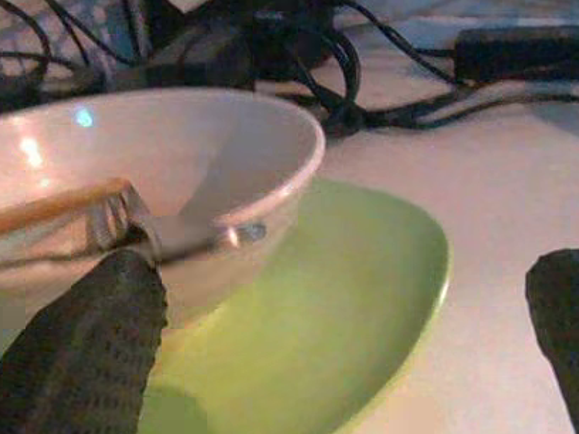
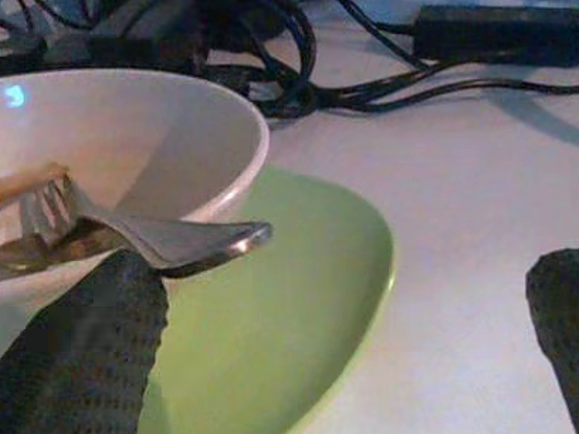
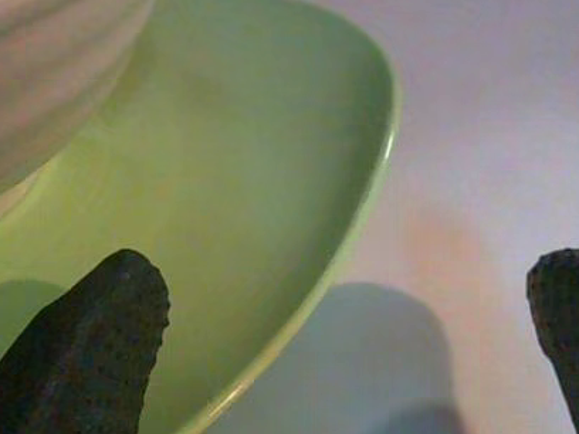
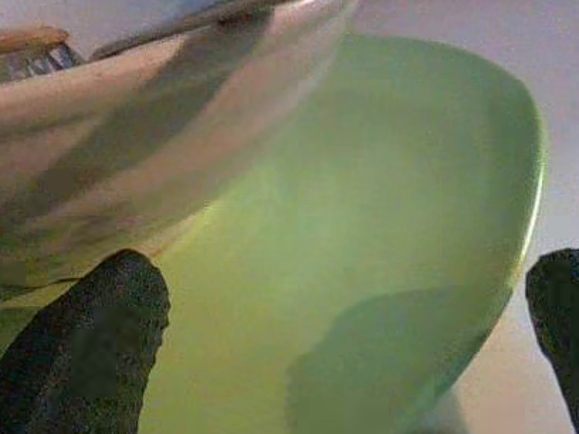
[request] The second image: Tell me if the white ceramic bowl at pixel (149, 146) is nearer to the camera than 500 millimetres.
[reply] yes
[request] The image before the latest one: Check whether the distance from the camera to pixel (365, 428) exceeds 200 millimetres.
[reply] no
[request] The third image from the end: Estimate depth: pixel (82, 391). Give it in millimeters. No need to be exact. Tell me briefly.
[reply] Along the camera's viewing axis, pixel (82, 391) is 69 millimetres out.
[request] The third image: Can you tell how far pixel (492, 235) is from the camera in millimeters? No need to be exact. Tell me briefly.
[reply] The camera's distance to pixel (492, 235) comes out to 141 millimetres.
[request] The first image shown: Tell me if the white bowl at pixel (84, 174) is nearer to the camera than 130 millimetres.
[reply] no
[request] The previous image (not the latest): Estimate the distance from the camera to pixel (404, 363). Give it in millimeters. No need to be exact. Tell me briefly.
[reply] Pixel (404, 363) sits 118 millimetres from the camera.
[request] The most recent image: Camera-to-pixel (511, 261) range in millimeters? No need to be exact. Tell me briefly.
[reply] The distance from the camera to pixel (511, 261) is 115 millimetres.
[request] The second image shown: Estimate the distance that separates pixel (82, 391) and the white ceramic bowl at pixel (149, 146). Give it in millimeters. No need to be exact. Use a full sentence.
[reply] The distance of pixel (82, 391) from the white ceramic bowl at pixel (149, 146) is about 181 millimetres.
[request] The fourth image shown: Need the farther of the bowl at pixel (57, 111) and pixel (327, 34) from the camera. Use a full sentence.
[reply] Ranking the bowl at pixel (57, 111) and pixel (327, 34) by depth, the farther comes out as pixel (327, 34).
